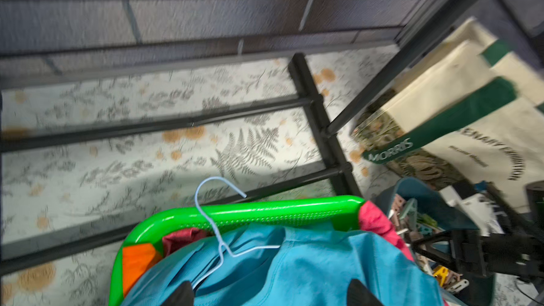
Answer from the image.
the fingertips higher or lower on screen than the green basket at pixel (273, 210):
lower
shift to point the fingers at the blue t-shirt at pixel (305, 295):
right 4.7 cm, down 15.6 cm
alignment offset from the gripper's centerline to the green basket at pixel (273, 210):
right 0.8 cm, down 8.8 cm
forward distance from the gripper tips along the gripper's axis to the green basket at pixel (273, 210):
17.4 cm
